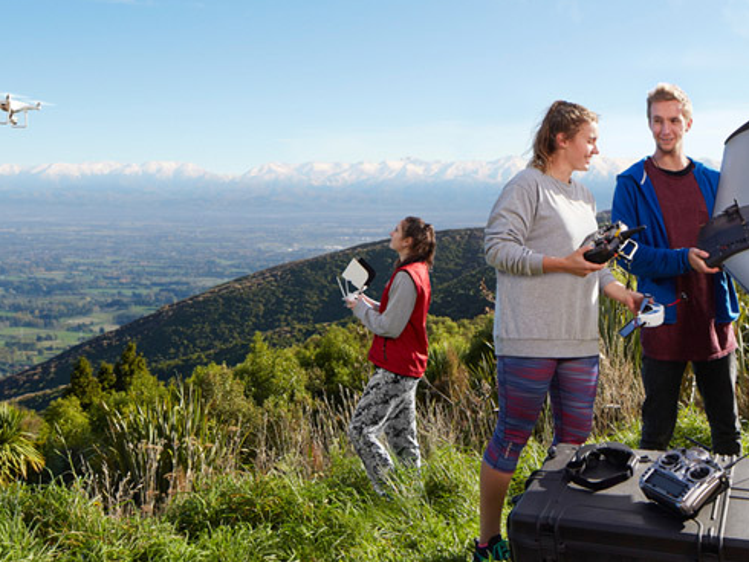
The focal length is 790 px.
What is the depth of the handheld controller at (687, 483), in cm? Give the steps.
Edge pixels: (711, 452), (659, 505)
Actual size ≈ 19.6 cm
Size in pixels = √((711 − 659)² + (505 − 452)²) = 74 px
Depth = focal length × actual size / size in pixels = 790 × 19.6 / 74 = 209.2 cm
